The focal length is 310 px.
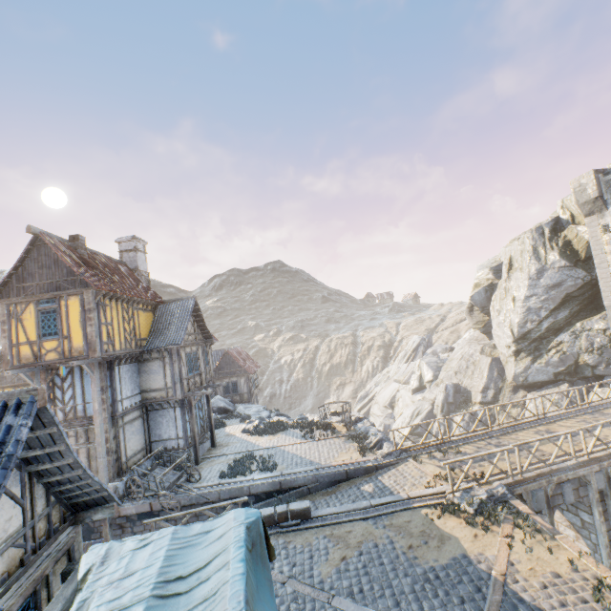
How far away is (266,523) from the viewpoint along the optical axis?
10789mm

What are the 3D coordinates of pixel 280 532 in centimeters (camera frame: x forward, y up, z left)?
(1050, -779, 87)

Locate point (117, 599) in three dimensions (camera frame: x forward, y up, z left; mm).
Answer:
(4625, -4444, 2840)

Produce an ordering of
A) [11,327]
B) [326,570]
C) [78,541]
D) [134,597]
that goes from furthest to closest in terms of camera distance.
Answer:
[11,327] > [326,570] > [78,541] > [134,597]

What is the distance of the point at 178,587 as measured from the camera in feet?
15.8

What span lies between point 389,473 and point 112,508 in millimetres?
11263

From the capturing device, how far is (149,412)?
1803 centimetres

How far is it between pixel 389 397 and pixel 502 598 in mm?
40079

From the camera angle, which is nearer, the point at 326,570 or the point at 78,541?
the point at 78,541

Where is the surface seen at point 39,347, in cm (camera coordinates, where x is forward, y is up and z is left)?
(1341, -186, 1167)

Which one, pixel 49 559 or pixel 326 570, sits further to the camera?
pixel 326 570

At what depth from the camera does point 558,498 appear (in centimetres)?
1180

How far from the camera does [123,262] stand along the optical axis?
20406 mm

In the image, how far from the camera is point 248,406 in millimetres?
29406

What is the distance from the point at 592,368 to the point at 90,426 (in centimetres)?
3372

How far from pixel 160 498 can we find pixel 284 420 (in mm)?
10470

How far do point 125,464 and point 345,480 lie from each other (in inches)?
428

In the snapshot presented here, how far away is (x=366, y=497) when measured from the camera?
1270cm

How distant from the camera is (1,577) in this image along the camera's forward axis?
4.69 meters

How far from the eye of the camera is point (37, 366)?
44.2 feet

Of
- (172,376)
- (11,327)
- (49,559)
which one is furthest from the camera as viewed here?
(172,376)

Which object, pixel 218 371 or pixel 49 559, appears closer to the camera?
pixel 49 559

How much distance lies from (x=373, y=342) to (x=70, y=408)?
2373 inches
